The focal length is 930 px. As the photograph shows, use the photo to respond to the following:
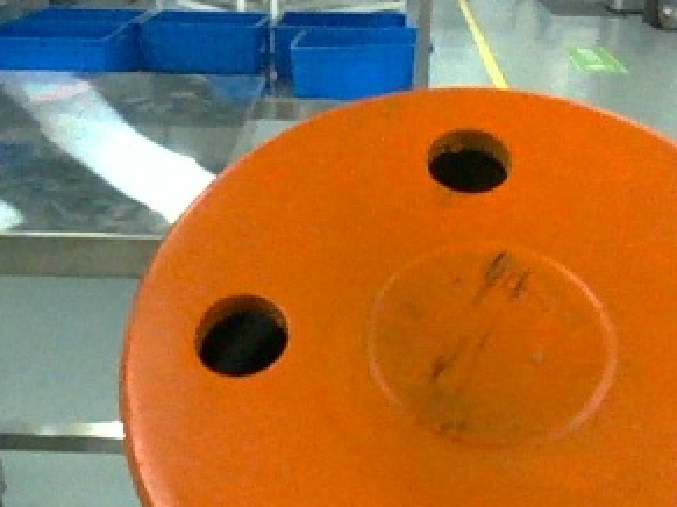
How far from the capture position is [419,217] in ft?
0.222

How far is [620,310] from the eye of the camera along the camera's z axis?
6.5 cm

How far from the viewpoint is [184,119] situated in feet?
3.671

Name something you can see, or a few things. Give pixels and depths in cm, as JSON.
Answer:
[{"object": "orange cap", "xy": [492, 419], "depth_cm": 6.4}]

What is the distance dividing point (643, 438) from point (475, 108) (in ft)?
0.088

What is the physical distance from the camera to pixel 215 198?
69 mm

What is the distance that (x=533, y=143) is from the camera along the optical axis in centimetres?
7.0

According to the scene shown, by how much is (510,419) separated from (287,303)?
0.057ft

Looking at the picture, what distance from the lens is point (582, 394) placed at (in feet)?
0.210

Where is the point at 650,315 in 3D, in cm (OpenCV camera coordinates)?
(2.1, 0.4, 6.5)

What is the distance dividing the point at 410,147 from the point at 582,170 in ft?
0.041

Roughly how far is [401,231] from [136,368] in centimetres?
2.1

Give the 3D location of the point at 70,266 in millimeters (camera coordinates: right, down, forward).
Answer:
(-222, 12, 775)

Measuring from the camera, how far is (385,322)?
0.214ft

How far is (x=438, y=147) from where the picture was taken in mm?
71
